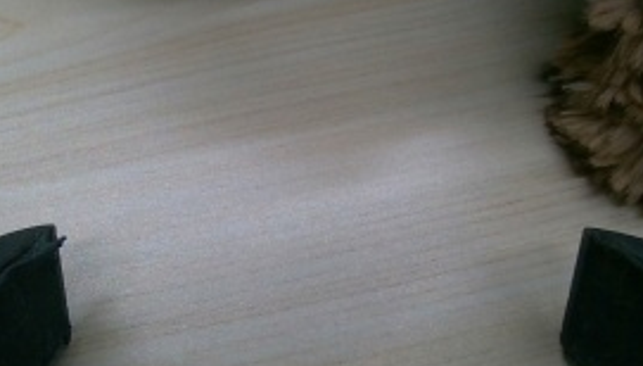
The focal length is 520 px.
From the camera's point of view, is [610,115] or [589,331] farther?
[610,115]

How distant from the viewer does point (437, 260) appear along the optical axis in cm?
11.1

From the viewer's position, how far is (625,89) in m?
0.122

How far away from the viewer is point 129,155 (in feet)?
0.381

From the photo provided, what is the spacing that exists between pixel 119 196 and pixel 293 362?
0.053 metres

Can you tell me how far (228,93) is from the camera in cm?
12.6

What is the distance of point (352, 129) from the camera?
12.3 cm

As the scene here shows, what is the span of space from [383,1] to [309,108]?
40 mm

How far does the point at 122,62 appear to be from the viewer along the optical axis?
12.6 cm

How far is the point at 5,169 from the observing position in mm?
111

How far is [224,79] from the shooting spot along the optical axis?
0.127 m

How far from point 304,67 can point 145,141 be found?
44 mm

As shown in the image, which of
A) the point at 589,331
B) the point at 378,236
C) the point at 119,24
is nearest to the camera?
the point at 589,331

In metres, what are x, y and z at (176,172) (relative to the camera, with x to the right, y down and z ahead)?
(-0.033, -0.002, 0.115)

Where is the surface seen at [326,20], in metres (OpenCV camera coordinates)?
(0.001, -0.043, 0.142)

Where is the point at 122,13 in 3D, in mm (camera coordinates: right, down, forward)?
(-53, -45, 134)

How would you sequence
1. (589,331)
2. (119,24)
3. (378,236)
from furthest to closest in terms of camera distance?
(119,24) → (378,236) → (589,331)

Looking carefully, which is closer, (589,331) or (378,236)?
(589,331)

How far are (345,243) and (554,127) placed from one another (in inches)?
2.38

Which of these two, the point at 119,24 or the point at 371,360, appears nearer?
the point at 371,360

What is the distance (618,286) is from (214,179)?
0.257 feet

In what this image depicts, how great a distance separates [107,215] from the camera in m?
0.109
